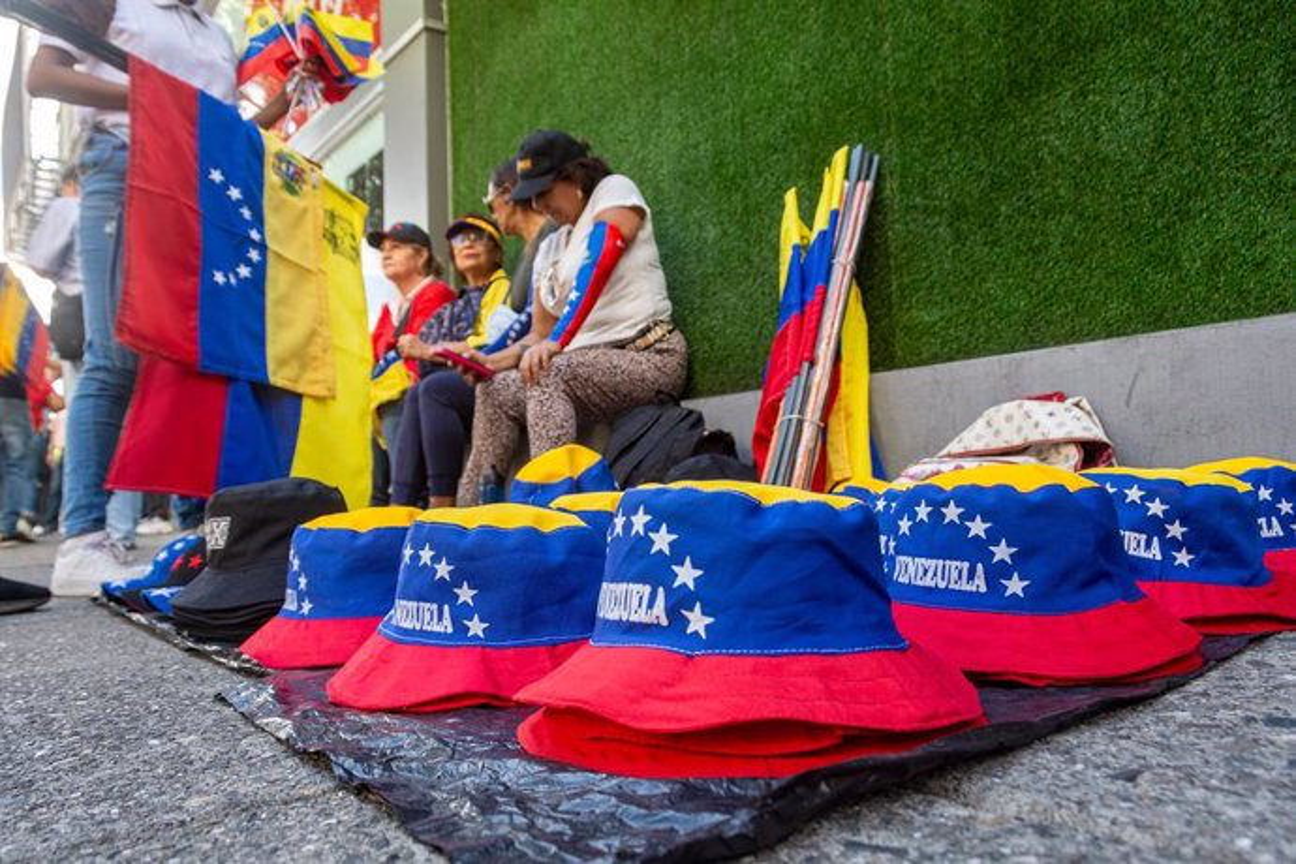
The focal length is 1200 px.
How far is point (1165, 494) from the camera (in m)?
1.945
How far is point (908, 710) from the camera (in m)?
1.447
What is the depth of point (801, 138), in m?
3.326
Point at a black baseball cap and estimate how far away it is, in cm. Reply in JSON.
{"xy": [543, 160], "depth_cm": 339.1}
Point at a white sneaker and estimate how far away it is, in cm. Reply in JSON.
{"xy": [89, 564], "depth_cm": 300.1}
